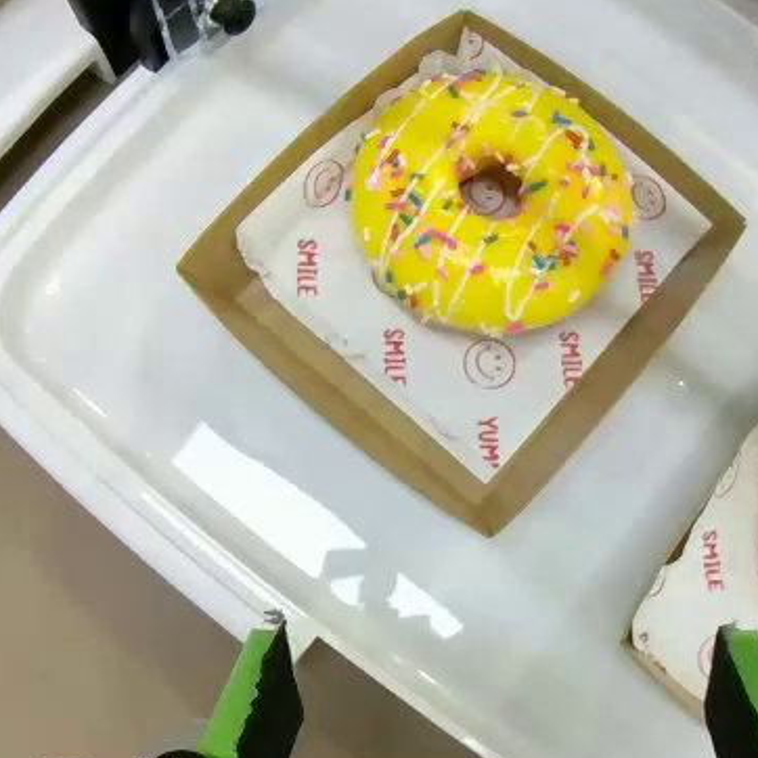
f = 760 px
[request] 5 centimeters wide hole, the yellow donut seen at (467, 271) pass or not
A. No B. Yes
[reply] A
